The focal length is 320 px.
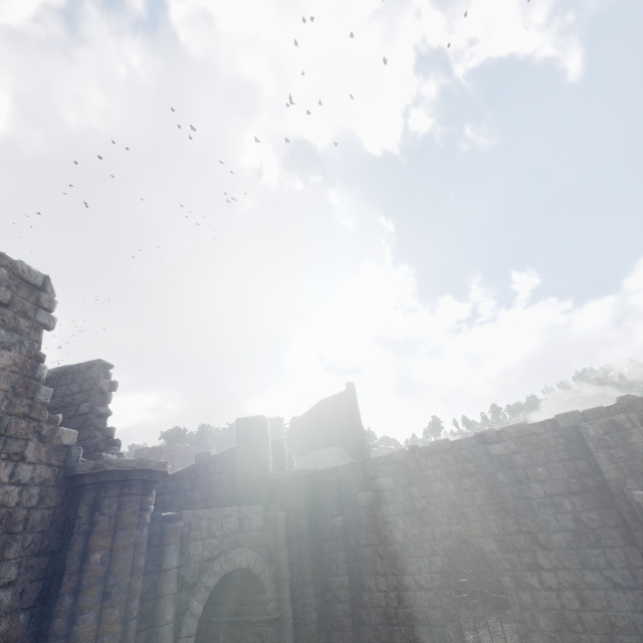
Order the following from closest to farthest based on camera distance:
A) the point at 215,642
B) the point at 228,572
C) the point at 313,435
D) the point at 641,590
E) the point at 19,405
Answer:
1. the point at 19,405
2. the point at 641,590
3. the point at 228,572
4. the point at 215,642
5. the point at 313,435

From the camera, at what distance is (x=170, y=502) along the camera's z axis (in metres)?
13.3

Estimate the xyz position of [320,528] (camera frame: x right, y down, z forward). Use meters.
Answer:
(-0.02, 7.98, 12.36)

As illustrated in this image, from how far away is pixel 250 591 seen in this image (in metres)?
10.2

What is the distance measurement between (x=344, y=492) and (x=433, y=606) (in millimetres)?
4300

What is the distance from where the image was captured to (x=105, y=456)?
848 cm

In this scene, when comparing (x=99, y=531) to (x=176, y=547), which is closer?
(x=99, y=531)

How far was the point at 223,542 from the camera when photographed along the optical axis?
374 inches

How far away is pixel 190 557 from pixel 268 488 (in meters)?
4.95

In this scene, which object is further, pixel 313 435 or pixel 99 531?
pixel 313 435

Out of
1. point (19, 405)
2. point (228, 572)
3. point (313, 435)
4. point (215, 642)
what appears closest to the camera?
point (19, 405)

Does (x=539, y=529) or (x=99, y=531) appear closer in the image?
(x=99, y=531)

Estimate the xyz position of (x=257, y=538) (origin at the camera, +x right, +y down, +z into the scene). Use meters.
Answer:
(-2.11, 7.14, 10.61)

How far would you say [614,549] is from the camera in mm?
8156

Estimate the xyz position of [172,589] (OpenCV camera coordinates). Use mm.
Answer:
(-3549, 6370, 7648)

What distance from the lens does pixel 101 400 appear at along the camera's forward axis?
35.6 feet

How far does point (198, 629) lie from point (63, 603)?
7.37m

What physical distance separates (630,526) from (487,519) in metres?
3.31

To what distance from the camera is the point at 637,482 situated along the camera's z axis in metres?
8.11

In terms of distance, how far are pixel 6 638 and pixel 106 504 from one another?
2.26 m

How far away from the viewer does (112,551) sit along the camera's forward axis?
686 centimetres

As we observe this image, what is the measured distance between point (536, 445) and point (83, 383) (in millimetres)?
14854

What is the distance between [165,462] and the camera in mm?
8219
